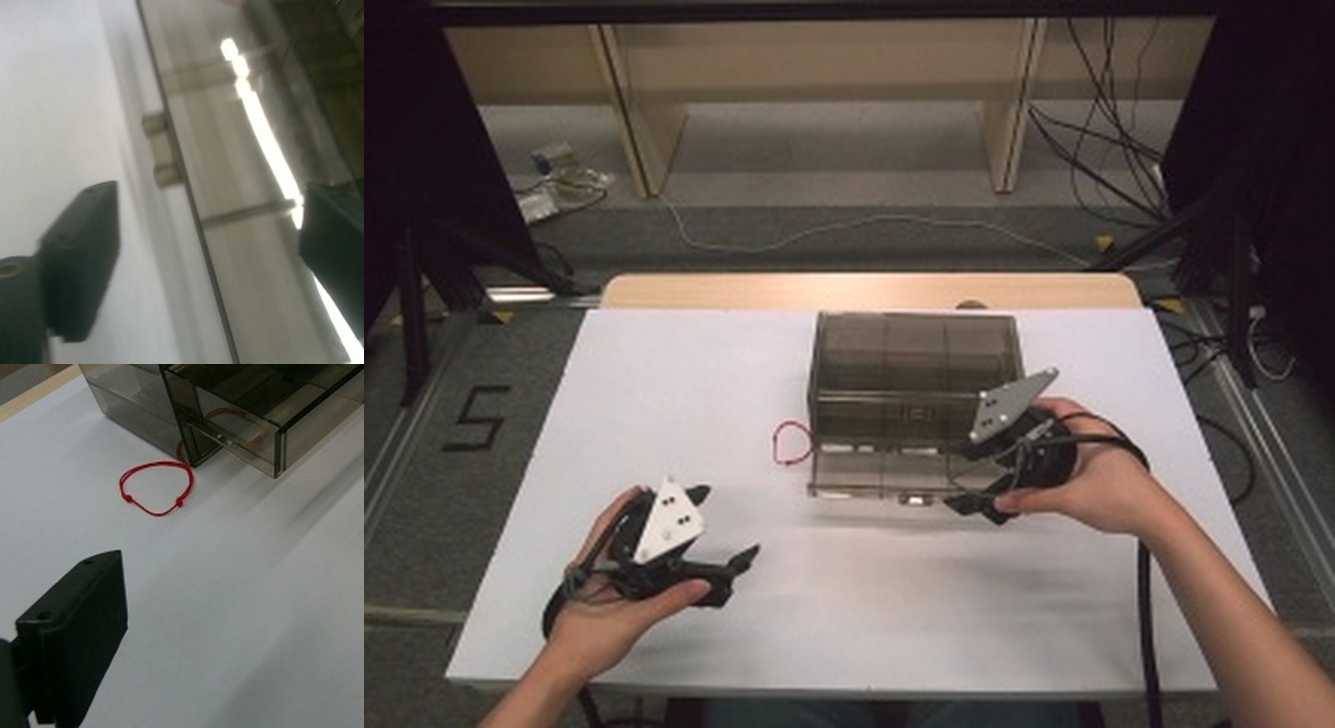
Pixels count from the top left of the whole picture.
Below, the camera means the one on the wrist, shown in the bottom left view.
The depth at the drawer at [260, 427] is 16.6 cm.
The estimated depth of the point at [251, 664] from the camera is 15.3 cm.
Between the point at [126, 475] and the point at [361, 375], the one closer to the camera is the point at [361, 375].
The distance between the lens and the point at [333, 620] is 15.4 cm.
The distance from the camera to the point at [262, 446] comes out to 17.3 cm.
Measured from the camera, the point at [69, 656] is 7.1 cm away.
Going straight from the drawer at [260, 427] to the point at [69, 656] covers 13.9 cm.
